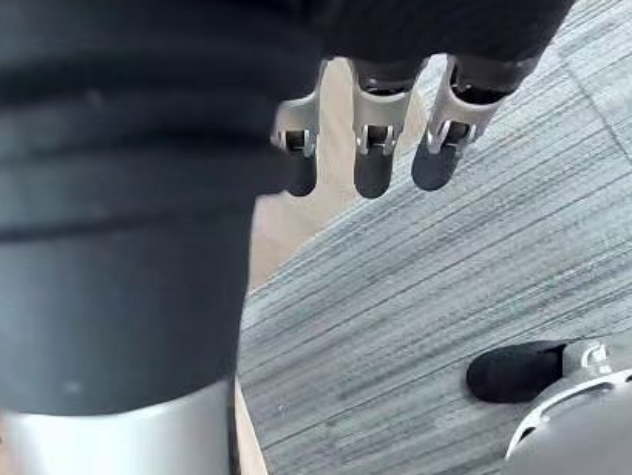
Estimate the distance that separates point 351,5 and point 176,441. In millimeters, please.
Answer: ~61 mm
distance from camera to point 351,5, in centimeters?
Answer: I'd estimate 6.9 cm.
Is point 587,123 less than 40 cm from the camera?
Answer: no
